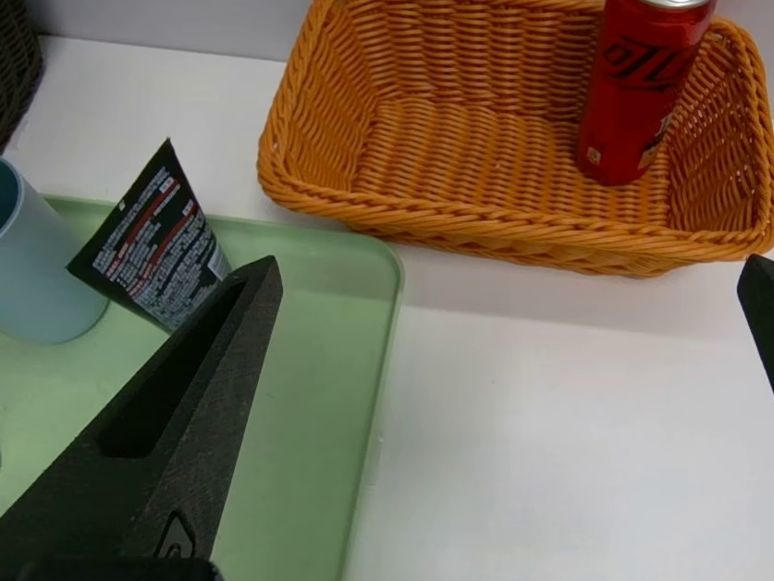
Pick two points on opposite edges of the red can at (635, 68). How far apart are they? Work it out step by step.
True size ≈ 5.1 cm
Edges: (595, 60), (685, 79)
Apparent size = √((685 − 595)² + (79 − 60)²) = 92 px
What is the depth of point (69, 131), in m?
0.453
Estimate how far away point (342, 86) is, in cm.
41.7
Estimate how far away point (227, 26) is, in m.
0.469
